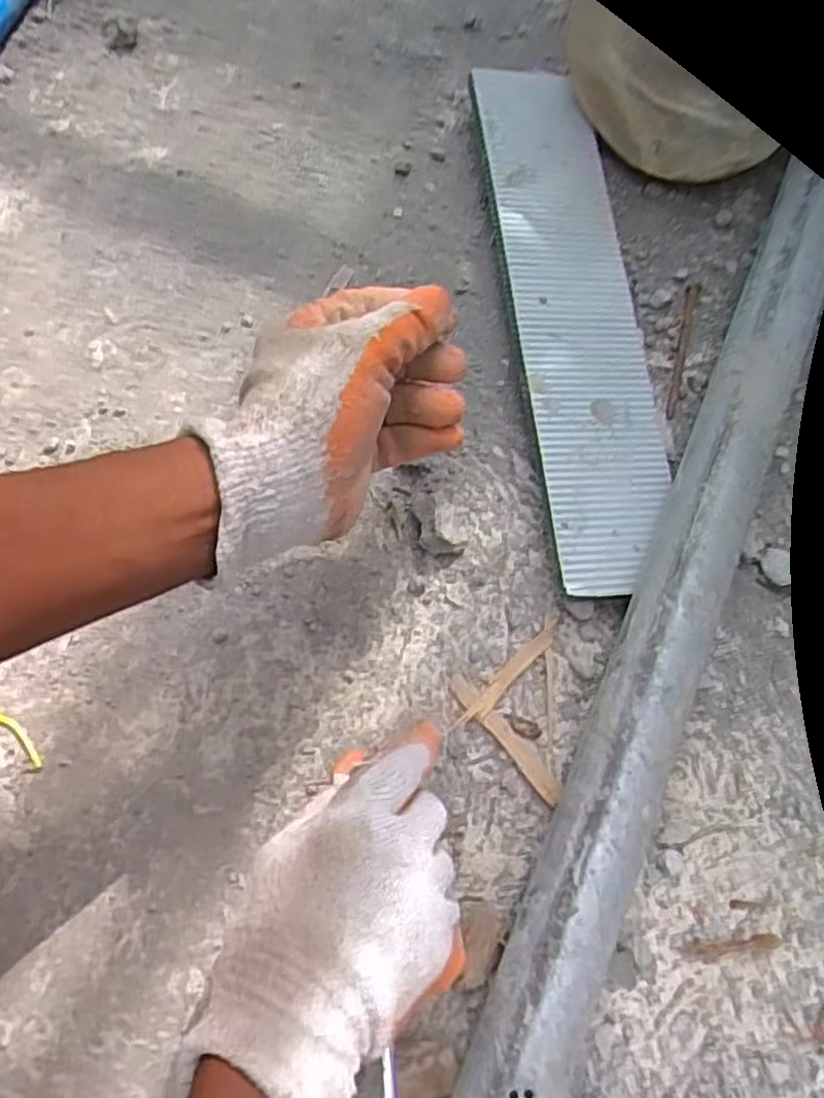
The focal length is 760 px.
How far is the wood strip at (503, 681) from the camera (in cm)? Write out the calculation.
Opposite edges: (452, 730), (555, 628)
True size: about 8.7 cm
Size in the image = sqrt((555 - 452)^2 + (730 - 628)^2) = 145 px
Distance = focal length * true size / size in the image = 760 * 8.7 / 145 = 45.6 cm
